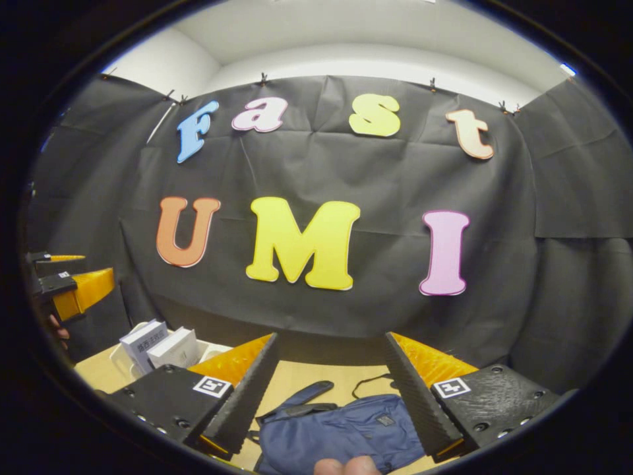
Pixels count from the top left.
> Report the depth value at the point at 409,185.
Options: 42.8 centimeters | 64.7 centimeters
64.7 centimeters
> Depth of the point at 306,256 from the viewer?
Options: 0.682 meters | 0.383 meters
0.682 meters
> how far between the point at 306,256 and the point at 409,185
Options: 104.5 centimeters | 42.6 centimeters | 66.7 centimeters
42.6 centimeters
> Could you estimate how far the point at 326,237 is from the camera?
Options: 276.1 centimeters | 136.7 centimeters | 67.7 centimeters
67.7 centimeters
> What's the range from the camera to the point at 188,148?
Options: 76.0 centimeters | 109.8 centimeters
76.0 centimeters
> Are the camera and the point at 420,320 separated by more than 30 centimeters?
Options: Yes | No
Yes
